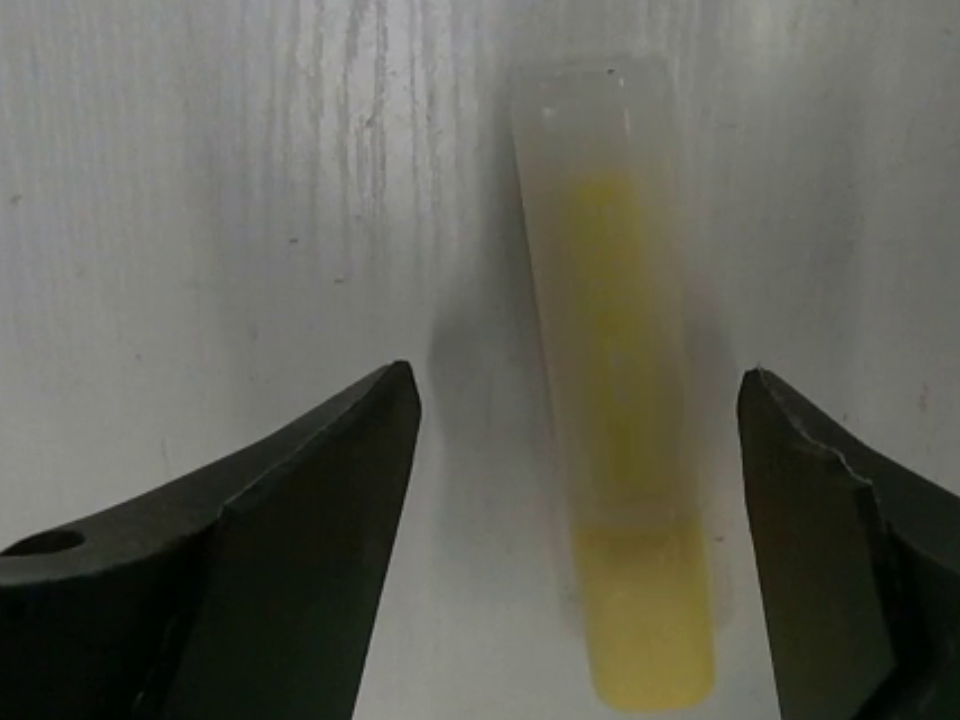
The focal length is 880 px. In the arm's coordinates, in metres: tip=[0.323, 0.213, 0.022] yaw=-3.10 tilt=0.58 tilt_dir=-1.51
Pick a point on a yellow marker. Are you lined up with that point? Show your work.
Yellow marker: pixel (622, 411)
Where the gripper would land: (575, 389)
Offset right in the picture ≈ 0.008 m
Offset up in the picture ≈ -0.002 m
Picture right, in the arm's axes = (cos(yaw), sin(yaw)) = (cos(-3.10), sin(-3.10)) = (-0.999, -0.042)
Picture up, in the arm's axes = (-sin(yaw), cos(yaw)) = (0.042, -0.999)
Move = offset right × picture right + offset up × picture up = 0.008 × (-0.999, -0.042) + (-0.002) × (0.042, -0.999) = (-0.008, 0.002) m
Target = tip + move = (0.323, 0.213) + (-0.008, 0.002) = (0.315, 0.215) m
Length of the move = √((-0.008)² + 0.002²) = 0.008 m
Lined up (within 0.02 m)? 0.008 < 0.02, so yes
